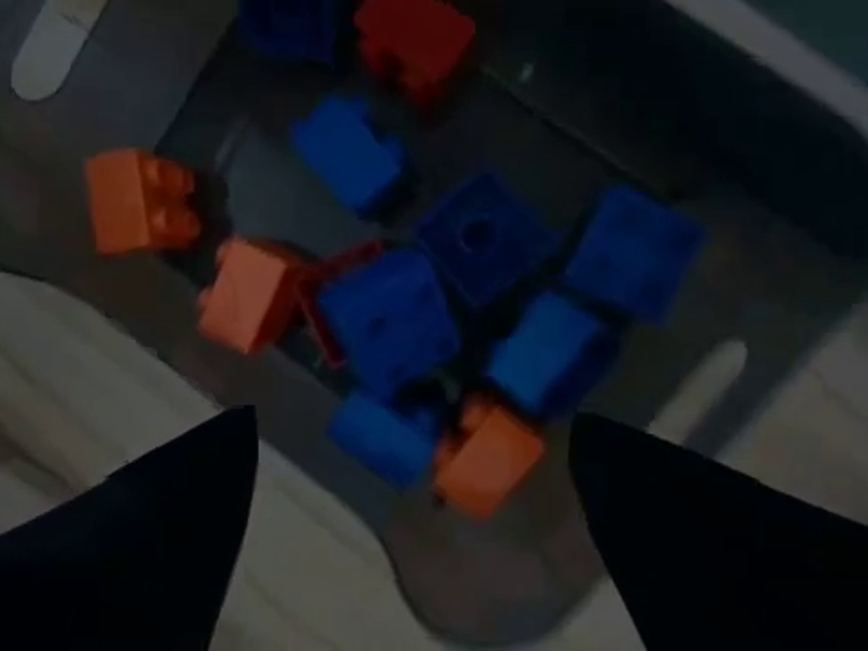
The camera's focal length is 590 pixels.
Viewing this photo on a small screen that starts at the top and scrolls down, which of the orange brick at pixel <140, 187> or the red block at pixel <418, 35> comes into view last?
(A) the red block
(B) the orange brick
B

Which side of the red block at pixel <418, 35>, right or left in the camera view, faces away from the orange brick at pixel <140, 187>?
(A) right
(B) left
A

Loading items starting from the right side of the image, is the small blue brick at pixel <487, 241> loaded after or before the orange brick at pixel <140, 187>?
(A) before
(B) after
A

